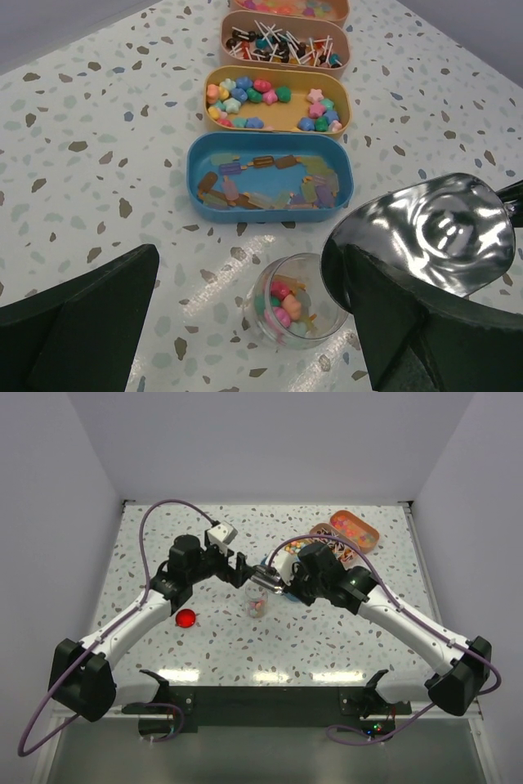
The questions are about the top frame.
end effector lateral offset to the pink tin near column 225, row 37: left 50 mm
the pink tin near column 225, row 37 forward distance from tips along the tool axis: 405 mm
